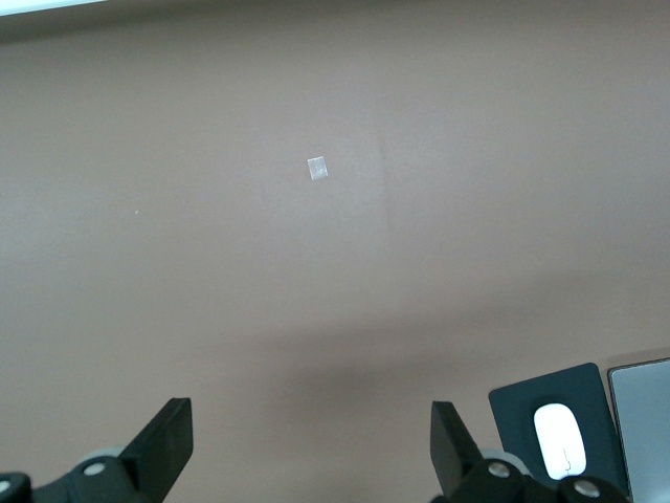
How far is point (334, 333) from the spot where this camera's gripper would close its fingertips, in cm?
43.8

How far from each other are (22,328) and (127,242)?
217mm

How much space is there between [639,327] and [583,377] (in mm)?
106

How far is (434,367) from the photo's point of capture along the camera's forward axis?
0.594 m

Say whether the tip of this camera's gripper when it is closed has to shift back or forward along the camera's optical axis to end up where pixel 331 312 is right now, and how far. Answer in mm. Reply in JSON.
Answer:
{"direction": "forward", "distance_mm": 433}

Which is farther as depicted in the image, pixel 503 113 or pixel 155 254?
pixel 155 254

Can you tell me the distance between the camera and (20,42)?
597 millimetres

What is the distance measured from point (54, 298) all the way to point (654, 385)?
0.893 m

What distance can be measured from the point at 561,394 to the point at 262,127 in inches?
22.90

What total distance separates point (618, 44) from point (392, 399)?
591mm

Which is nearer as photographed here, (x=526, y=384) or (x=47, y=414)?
(x=526, y=384)

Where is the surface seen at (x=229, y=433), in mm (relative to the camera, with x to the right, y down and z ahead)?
(-165, 270, 615)

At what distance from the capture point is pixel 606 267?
0.573m

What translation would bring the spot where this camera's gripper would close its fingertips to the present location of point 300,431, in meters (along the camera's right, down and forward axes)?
(-0.046, 0.202, 0.445)

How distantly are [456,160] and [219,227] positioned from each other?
1.175 ft

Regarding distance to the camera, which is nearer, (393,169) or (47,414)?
(393,169)

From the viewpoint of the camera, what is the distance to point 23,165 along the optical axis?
1.997 ft

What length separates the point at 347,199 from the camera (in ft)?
1.929

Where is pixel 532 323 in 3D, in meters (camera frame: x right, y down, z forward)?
(0.280, 0.097, 0.583)

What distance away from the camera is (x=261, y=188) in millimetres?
594

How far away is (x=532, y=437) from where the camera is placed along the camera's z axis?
0.588 metres

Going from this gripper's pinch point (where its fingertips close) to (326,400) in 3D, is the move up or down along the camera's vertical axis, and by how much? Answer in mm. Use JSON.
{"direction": "down", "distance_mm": 154}

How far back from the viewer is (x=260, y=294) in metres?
0.602

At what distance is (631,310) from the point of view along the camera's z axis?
57.4cm

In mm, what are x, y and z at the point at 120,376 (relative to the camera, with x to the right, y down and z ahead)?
(-334, 185, 619)
